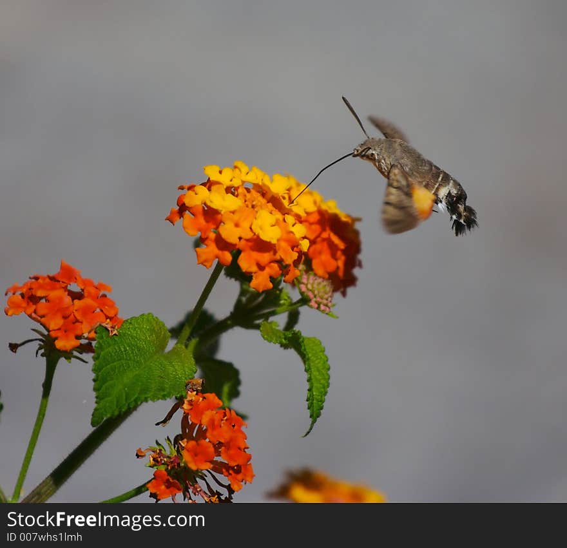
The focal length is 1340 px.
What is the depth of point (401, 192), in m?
0.293
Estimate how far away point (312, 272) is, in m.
0.297
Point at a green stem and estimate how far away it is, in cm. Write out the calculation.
Position in the image: (38, 420)
Edges: (15, 501), (55, 352)
Span in pixels = √((55 - 15)² + (501 - 352)²) = 154 px
True span ≈ 3.1 cm
Distance from the camera = focal length · true span / span in pixels = 1340 · 3.1 / 154 = 27.0 cm
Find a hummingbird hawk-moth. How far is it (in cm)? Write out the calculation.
Position in the image: (410, 181)
Edges: (343, 100), (464, 232)
Span in pixels = √((464 - 343)² + (232 - 100)²) = 179 px
True span ≈ 4.2 cm
Distance from the camera = focal length · true span / span in pixels = 1340 · 4.2 / 179 = 31.4 cm
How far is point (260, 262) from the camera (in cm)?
27.4
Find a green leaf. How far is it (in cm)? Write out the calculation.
Position in the image: (310, 362)
Edges: (274, 321), (320, 415)
Span in pixels = √((320 - 274)² + (415 - 321)²) = 105 px
True span ≈ 2.1 cm
Distance from the camera = focal length · true span / span in pixels = 1340 · 2.1 / 105 = 26.8 cm
